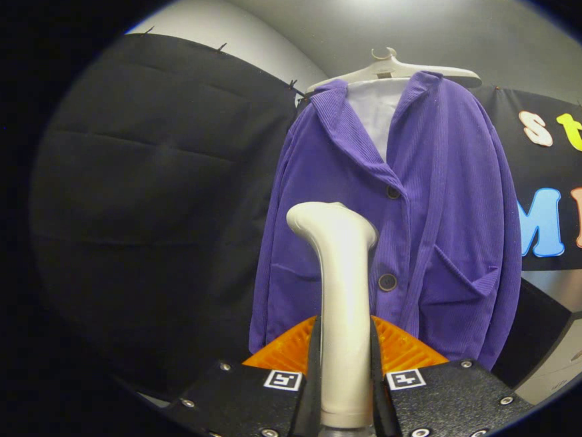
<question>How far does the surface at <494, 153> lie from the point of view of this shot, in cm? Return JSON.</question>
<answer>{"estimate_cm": 18.2}</answer>
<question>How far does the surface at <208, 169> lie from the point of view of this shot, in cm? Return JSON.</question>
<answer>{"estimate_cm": 78.3}</answer>
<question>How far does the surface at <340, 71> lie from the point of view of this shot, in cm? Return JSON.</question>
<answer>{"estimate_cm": 229.2}</answer>
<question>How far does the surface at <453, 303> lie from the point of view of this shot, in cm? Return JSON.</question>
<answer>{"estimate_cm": 16.9}</answer>
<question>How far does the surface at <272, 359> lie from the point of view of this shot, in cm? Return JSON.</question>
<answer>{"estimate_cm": 8.4}</answer>
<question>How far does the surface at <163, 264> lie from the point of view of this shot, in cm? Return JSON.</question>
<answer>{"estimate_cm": 64.9}</answer>
